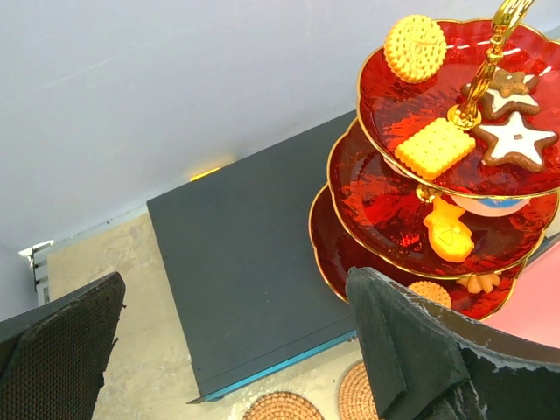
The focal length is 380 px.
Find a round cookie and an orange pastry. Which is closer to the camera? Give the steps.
Round cookie: pixel (416, 39), depth ≈ 27.7 cm
Orange pastry: pixel (450, 234), depth ≈ 32.7 cm
Depths: 27.7 < 32.7
Closer to the camera: round cookie
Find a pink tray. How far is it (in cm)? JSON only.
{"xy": [553, 314], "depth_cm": 43.5}
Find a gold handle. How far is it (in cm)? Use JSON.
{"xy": [463, 115], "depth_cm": 26.2}
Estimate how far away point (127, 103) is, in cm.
47.5
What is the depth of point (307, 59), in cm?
52.1
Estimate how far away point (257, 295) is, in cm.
46.5
